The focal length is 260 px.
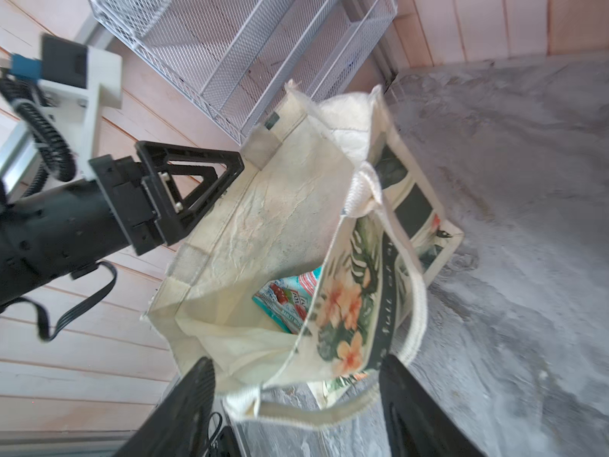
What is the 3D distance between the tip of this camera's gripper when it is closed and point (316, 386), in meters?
0.301

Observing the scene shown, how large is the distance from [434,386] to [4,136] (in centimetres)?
62.9

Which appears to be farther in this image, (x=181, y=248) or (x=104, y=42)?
(x=104, y=42)

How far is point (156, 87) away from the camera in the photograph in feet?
1.319

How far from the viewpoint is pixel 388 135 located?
0.207 meters

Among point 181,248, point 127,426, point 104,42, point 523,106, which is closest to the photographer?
point 181,248

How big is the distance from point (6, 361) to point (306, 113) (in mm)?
633

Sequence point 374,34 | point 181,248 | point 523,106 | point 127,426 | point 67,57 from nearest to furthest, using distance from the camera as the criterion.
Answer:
1. point 67,57
2. point 181,248
3. point 523,106
4. point 374,34
5. point 127,426

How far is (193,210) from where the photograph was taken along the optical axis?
183 millimetres

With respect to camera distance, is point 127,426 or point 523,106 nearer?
point 523,106

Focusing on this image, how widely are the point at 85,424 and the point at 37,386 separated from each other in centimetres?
14.1

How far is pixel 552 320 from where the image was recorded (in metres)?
0.265

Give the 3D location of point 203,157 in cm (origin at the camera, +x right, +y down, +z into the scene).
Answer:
(-7.8, -5.1, 19.3)

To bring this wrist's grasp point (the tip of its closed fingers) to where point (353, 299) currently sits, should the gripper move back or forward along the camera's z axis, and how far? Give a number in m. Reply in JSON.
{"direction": "forward", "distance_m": 0.107}

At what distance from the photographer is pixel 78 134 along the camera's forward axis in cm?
16.9

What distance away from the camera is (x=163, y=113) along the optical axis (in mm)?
421

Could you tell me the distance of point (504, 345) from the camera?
0.279 m

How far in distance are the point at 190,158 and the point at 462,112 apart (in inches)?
17.39

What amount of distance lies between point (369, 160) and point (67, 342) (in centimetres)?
62.0

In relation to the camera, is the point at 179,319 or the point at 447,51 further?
the point at 447,51

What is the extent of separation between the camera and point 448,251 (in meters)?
0.349

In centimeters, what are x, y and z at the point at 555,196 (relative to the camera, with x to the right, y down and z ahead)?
(28.8, -3.5, 30.5)

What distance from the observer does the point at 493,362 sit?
0.913 ft

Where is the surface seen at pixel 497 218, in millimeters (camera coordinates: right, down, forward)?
(242, -12, 332)

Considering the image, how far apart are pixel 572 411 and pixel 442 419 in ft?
0.919

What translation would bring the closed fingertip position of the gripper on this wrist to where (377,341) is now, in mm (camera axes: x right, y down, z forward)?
(72, 50, 149)

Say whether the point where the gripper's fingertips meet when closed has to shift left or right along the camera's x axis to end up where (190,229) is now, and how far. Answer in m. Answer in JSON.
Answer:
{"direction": "left", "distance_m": 0.077}
